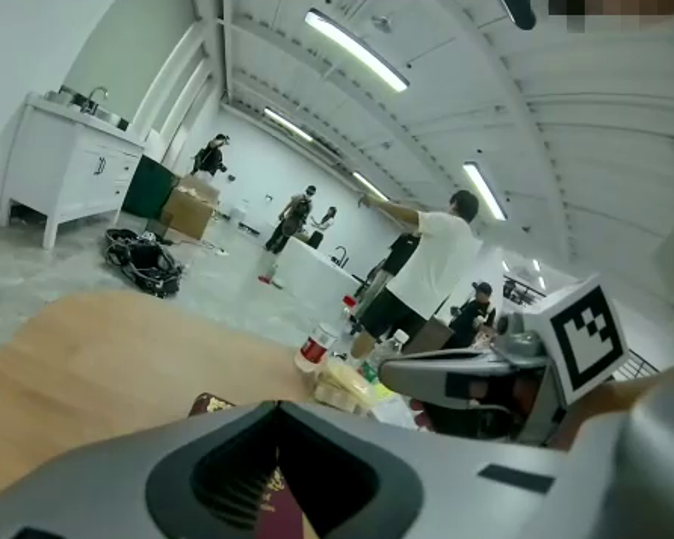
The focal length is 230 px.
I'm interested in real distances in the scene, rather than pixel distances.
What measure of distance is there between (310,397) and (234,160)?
5.62 meters

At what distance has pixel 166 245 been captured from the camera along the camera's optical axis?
1795 mm

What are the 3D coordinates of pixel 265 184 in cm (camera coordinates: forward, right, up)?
(509.8, -161.3, 204.5)

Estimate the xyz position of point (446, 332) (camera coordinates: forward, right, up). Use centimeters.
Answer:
(225.7, 112.6, -61.1)

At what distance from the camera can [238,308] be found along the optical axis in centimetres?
162.7

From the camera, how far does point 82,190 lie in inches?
32.60

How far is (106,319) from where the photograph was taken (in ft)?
0.88

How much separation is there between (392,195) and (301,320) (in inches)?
176.61

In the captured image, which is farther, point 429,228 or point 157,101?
point 157,101

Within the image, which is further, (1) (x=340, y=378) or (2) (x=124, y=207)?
(2) (x=124, y=207)

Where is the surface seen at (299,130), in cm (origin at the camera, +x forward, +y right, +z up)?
(464.5, -67.2, 306.9)

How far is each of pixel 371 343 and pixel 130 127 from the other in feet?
11.80

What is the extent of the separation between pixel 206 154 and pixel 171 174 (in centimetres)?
212.8

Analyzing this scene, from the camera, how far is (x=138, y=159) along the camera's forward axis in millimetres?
1405

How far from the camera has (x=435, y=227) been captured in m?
1.63

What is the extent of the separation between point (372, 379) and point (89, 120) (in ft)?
5.51

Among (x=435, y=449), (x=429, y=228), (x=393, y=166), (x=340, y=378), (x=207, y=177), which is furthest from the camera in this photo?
(x=393, y=166)

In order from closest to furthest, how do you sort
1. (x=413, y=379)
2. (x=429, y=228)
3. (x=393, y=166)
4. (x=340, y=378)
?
1. (x=413, y=379)
2. (x=340, y=378)
3. (x=429, y=228)
4. (x=393, y=166)

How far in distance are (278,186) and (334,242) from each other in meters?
1.91

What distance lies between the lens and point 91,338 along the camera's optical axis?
21.4cm

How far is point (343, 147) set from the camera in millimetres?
4785

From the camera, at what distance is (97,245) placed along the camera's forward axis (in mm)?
1039

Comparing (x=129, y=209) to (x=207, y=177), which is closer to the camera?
(x=129, y=209)
